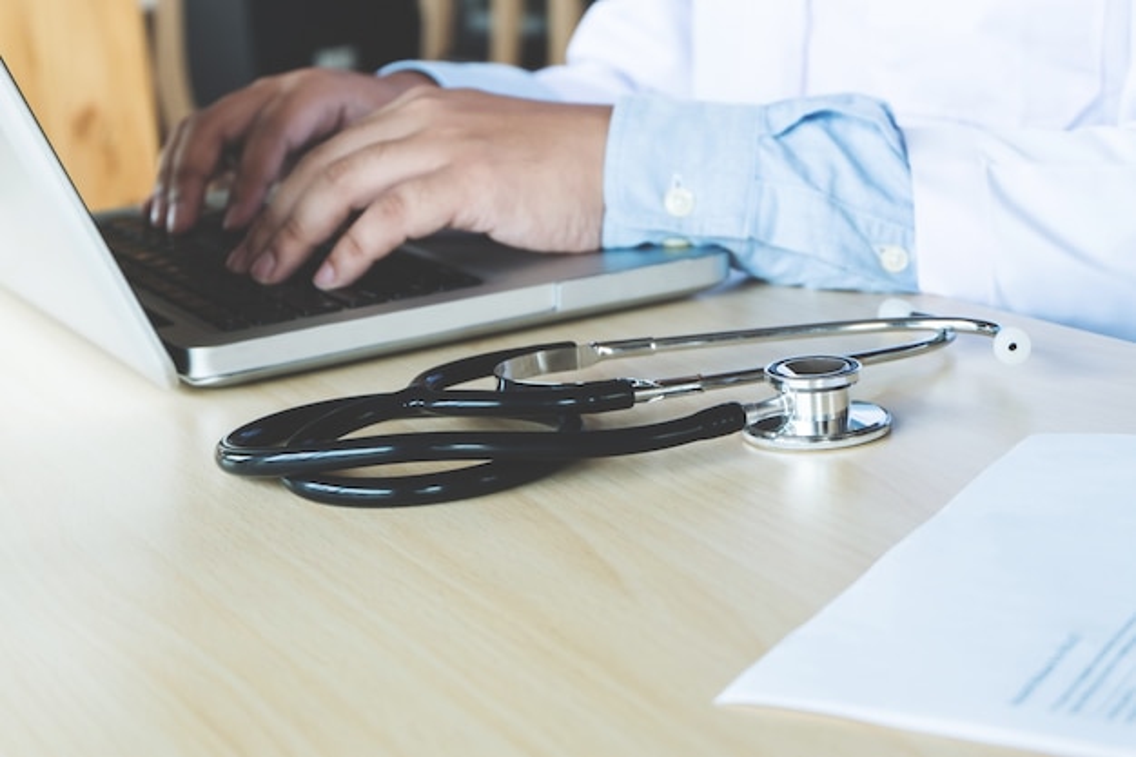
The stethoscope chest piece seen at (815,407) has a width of 0.043 metres.
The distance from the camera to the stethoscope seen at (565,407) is 0.782 metres.
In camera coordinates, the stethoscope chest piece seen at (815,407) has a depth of 0.794 metres.
